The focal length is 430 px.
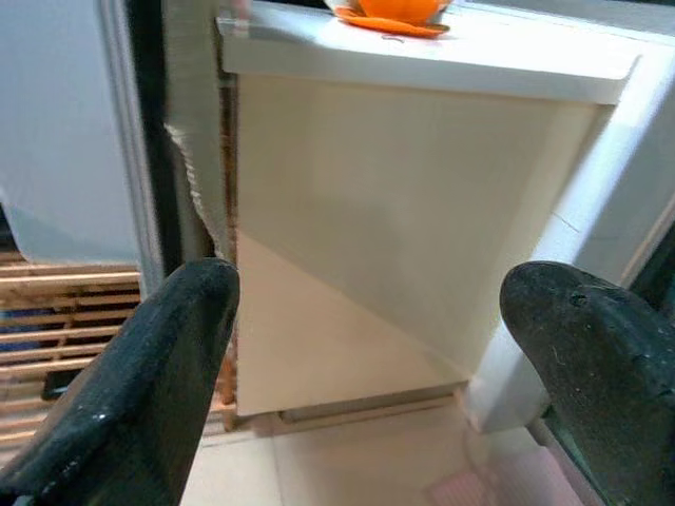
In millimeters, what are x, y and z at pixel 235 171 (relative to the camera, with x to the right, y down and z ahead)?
(-127, -97, 545)

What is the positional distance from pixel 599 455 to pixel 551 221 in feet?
2.409

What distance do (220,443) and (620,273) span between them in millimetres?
842

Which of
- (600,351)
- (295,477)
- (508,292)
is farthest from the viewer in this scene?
(295,477)

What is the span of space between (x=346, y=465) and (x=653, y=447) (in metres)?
0.914

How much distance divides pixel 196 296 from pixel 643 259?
864 mm

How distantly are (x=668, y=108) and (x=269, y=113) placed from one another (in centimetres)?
53.1

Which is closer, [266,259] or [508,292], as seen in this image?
[508,292]

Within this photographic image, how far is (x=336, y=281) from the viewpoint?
698 mm

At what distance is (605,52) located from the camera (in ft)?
2.051

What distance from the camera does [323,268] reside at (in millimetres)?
673

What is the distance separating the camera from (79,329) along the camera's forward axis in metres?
0.800

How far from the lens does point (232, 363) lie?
2.599 ft

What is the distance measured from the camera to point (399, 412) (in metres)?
0.980

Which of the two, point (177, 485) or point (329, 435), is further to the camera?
point (329, 435)

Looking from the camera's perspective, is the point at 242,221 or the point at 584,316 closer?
the point at 584,316

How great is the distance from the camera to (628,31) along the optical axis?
0.599 m

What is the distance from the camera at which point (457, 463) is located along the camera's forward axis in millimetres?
892

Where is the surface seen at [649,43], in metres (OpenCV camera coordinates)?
(0.425, -0.275, 0.571)

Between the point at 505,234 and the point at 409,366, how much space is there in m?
0.341

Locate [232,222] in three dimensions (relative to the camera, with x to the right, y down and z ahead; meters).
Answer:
(-0.141, -0.033, 0.585)

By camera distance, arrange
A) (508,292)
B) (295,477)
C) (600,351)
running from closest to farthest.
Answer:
(600,351) → (508,292) → (295,477)

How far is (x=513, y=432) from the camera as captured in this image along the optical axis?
38.17 inches
